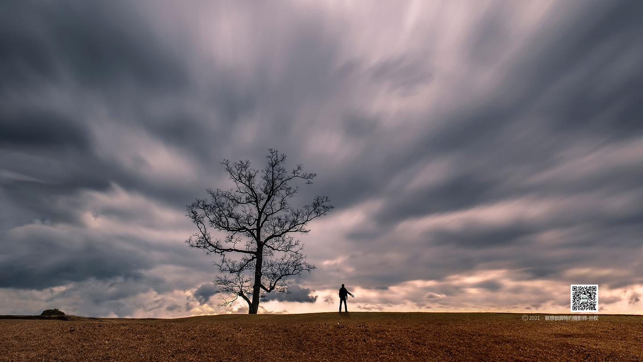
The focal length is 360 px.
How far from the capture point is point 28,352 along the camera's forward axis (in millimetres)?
17844

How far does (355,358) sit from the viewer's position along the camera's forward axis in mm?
17766

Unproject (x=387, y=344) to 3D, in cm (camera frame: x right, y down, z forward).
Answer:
(356, 884, 1938)

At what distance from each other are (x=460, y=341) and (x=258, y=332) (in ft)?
38.1

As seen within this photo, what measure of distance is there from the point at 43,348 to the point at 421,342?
1979 cm

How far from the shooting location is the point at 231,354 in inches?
714

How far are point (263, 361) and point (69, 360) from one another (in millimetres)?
9122

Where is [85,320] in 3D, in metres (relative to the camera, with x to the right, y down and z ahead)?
(-18.11, 10.68, 27.53)

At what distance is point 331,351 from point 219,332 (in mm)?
7116

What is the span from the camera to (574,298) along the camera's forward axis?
2505cm

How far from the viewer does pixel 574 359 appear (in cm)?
1794

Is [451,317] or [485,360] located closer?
[485,360]

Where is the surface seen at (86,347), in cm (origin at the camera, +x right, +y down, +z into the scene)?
(-1222, 862, 1864)

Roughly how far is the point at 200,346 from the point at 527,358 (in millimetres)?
16698

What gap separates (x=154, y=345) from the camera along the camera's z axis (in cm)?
1902

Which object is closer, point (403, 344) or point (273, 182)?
point (403, 344)

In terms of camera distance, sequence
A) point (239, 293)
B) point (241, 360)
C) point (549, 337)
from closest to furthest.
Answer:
point (241, 360) → point (549, 337) → point (239, 293)

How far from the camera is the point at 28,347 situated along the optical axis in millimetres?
18453

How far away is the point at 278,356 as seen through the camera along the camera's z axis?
1794 cm

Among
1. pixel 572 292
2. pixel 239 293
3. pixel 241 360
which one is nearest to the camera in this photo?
pixel 241 360

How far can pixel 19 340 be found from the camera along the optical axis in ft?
64.1

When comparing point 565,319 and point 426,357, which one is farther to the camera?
point 565,319

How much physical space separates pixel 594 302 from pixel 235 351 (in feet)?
80.7
